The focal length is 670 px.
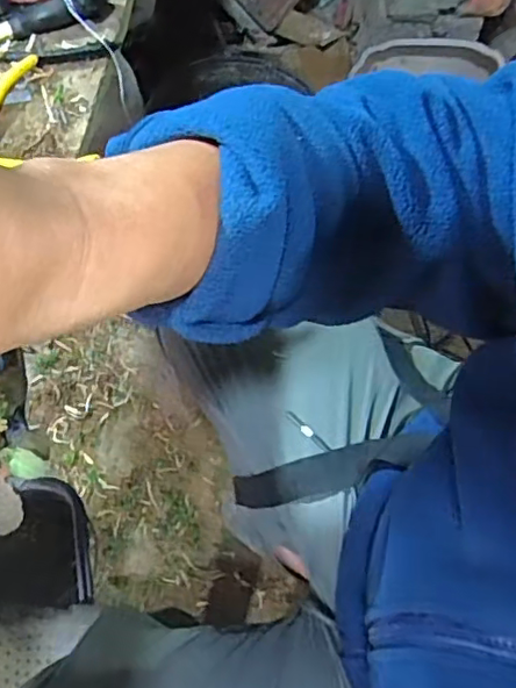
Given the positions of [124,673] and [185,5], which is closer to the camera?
[124,673]

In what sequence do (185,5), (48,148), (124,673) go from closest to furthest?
(124,673) → (48,148) → (185,5)

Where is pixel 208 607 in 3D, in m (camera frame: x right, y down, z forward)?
(-0.083, 0.372, 1.019)

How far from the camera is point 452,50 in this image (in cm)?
112.3

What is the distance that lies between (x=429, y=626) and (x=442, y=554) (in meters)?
0.036

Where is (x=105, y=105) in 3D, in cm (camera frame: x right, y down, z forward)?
(-22.1, -34.4, 89.4)

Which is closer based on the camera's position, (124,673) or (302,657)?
(124,673)

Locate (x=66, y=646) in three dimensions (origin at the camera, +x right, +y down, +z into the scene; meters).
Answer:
(-0.196, 0.294, 0.680)

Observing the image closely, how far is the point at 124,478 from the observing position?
1.060 meters

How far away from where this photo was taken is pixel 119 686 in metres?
0.379

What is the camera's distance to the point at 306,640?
50.6cm

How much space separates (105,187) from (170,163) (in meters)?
0.032

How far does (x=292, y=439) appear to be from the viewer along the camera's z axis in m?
0.618

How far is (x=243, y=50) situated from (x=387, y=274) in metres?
1.096

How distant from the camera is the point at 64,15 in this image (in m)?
0.504

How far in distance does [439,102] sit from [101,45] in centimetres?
31.0

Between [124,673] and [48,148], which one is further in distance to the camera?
[48,148]

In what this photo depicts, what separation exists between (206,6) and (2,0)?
2.318 feet

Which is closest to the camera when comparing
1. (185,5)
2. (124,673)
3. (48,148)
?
(124,673)

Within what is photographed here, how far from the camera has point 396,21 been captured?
1.211 metres

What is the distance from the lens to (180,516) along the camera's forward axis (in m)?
1.063

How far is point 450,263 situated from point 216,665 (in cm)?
28.4

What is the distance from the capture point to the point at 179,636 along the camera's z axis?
17.54 inches
